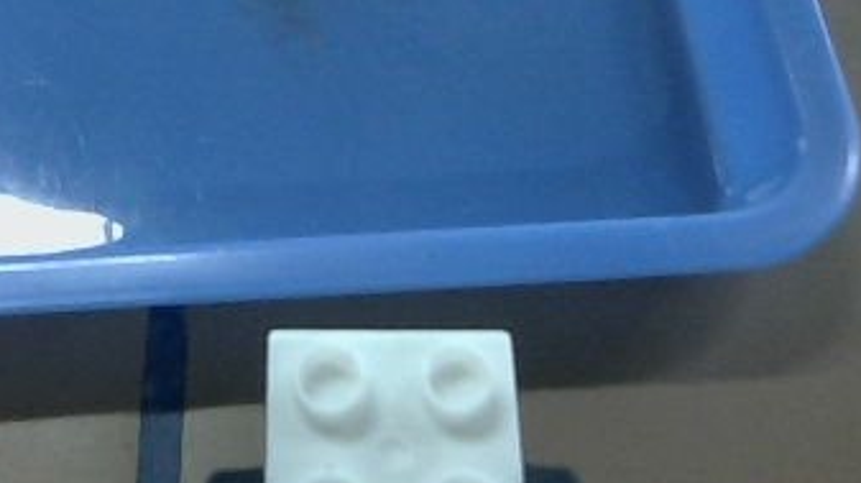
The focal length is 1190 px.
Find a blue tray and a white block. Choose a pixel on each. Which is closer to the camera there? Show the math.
Blue tray: at (479, 24), depth ≈ 33.7 cm
White block: at (392, 428), depth ≈ 14.7 cm
Compare the depths: 14.7 < 33.7
Closer: white block
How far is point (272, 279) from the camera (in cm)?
26.6
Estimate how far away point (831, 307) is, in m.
0.292
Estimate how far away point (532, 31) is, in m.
0.336
